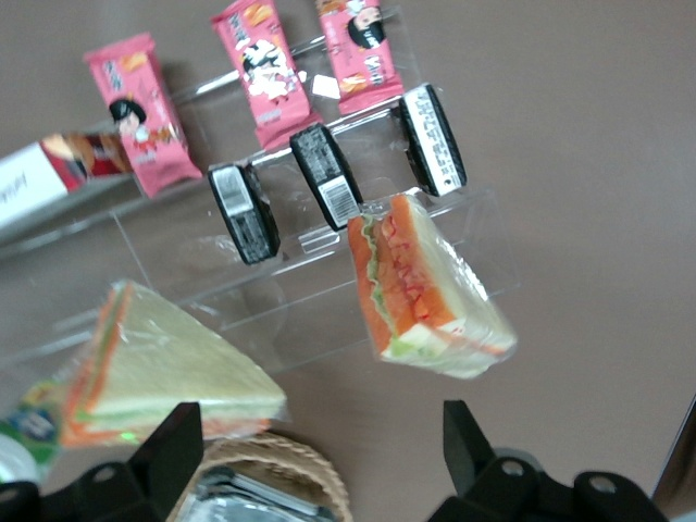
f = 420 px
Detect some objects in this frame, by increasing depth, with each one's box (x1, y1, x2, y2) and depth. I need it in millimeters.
- wrapped triangle sandwich: [348, 194, 517, 378], 201 mm
- wrapped triangle sandwich: [61, 282, 286, 446], 238 mm
- red and white box: [0, 133, 132, 227], 317 mm
- pink snack packet: [211, 0, 321, 149], 337 mm
- pink snack packet: [316, 0, 405, 114], 341 mm
- pink snack packet: [84, 34, 202, 197], 344 mm
- clear acrylic display stand: [0, 7, 421, 257], 416 mm
- woven basket: [167, 433, 352, 522], 436 mm
- clear acrylic display stand: [0, 9, 518, 412], 464 mm

